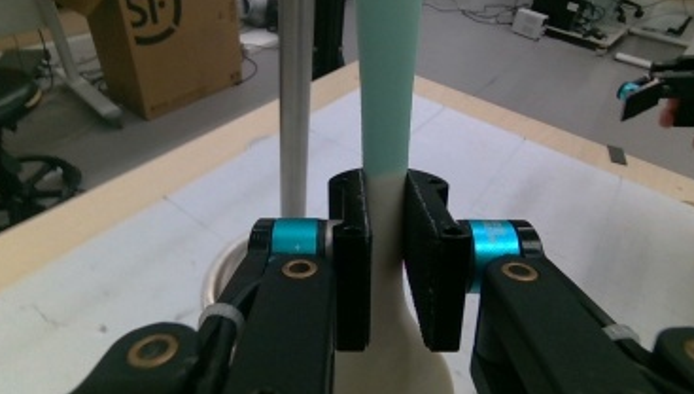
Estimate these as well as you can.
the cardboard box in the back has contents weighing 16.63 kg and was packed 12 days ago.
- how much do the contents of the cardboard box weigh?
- 16.63 kg
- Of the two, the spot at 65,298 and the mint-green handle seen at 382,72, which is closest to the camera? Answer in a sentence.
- Checking the spot at 65,298 against the mint-green handle seen at 382,72, the one with less depth is the mint-green handle seen at 382,72.
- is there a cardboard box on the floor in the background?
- yes, there is
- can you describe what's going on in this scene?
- a black robot gripper with shiny blue parts is holding a long two-tone utensil upright over a white table with a wooden edge. behind the table there's a grey floor with a cardboard box, part of a wheeled chair and some cables.
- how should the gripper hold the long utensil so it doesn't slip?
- firmly, with both fingers around the handle
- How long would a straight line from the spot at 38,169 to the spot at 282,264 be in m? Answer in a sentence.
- Taking depth into account, the spot at 38,169 and the spot at 282,264 are 1.52m apart.
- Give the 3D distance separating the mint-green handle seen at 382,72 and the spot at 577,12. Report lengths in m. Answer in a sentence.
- A string stretched from the mint-green handle seen at 382,72 to the spot at 577,12 would measure 3.33m.
